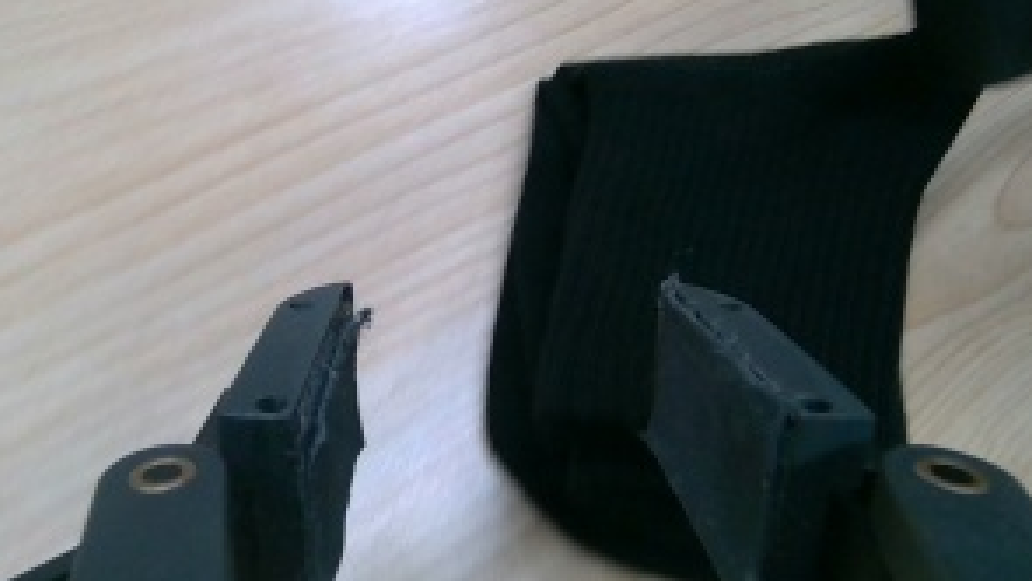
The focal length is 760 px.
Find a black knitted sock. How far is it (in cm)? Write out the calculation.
Pixel: (729, 169)
Endpoints: (511, 249), (902, 328)
Span in pixels = √((902 - 511)² + (328 - 249)²) = 399 px
Physical span ≈ 9.5 cm
Distance from the camera = focal length · physical span / span in pixels = 760 · 9.5 / 399 = 18.1 cm
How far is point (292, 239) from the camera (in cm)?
18.6
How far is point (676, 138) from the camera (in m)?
0.200
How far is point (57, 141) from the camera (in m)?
0.199
